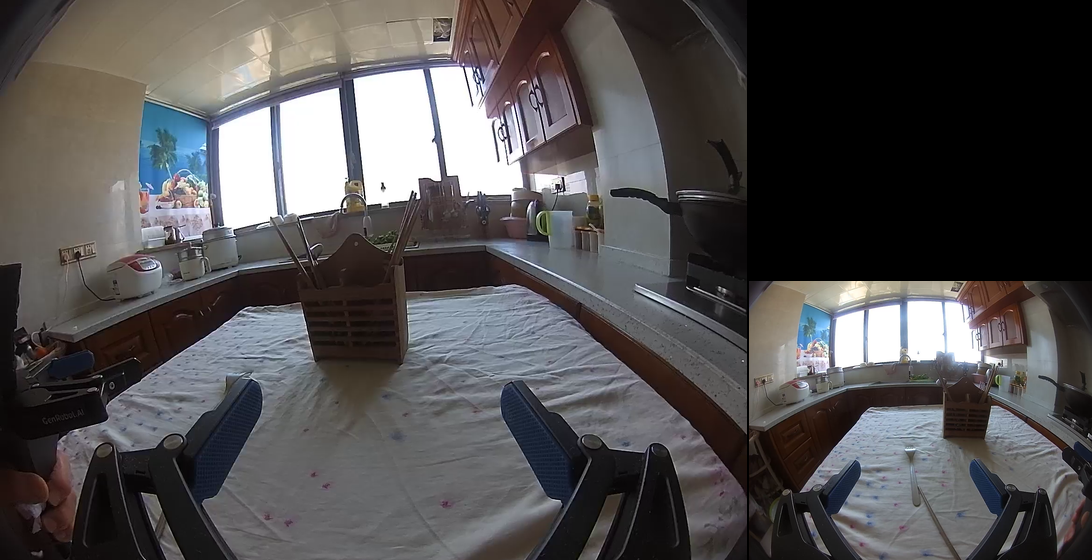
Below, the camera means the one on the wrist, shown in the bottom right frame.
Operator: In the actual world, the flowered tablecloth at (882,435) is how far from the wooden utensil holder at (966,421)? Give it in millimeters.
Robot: 264
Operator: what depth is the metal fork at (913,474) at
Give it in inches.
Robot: 10
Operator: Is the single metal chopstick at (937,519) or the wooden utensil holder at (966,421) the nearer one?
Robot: single metal chopstick
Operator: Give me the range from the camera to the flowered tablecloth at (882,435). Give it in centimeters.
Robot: 41
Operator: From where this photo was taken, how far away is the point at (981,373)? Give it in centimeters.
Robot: 152
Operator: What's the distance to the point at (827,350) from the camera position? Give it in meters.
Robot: 1.68
